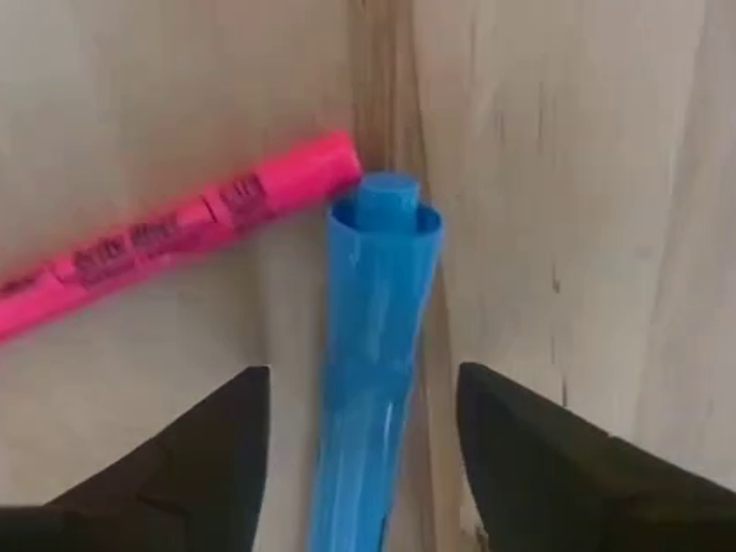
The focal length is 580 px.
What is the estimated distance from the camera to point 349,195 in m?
0.09

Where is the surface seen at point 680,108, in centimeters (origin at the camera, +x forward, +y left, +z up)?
(9.9, -5.1, 2.7)

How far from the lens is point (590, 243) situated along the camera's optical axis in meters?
0.11

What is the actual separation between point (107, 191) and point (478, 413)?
71 mm

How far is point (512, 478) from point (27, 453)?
0.319ft

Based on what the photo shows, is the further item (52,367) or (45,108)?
(52,367)

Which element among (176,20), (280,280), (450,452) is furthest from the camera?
(450,452)

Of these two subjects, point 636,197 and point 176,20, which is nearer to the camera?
point 176,20

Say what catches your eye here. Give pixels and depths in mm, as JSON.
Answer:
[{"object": "pink marker", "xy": [71, 287], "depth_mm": 91}, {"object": "blue marker", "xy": [370, 358], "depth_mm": 94}]

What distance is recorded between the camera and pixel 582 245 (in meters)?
0.11

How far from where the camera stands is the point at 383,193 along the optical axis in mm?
85

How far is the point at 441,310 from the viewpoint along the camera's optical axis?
11.1 cm

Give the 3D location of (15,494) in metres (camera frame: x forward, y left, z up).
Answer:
(0.118, 0.078, -0.048)

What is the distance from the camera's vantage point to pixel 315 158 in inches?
3.48

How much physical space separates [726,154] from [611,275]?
27 millimetres

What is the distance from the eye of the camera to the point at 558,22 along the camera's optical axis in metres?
0.09

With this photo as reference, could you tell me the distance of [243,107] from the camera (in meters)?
0.09

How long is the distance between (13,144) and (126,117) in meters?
0.02
